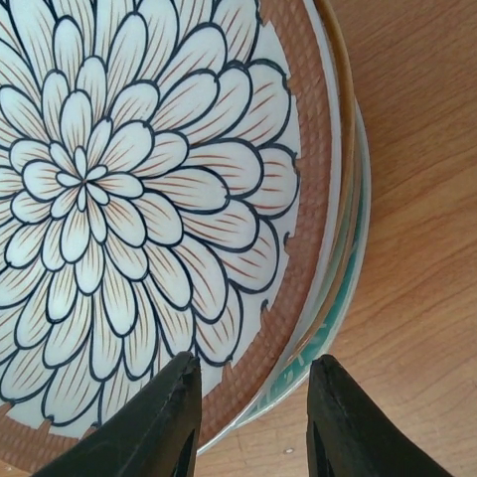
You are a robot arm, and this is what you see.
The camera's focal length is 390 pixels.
Q1. Determine the axial distance between the fingertips and the white petal-pattern bowl at column 139, row 153. Use cm. Don't use digits.
A1. seven centimetres

Q2. How much do the fingers need to go left or right to get in line with the white petal-pattern bowl at column 139, row 153 (cm)? Don't use digits.
A2. four centimetres left

Q3. What's the vertical misalignment between the gripper heading and the white petal-pattern bowl at column 139, row 153, seen in the wrist cam (cm)? Don't use digits.
A3. three centimetres up

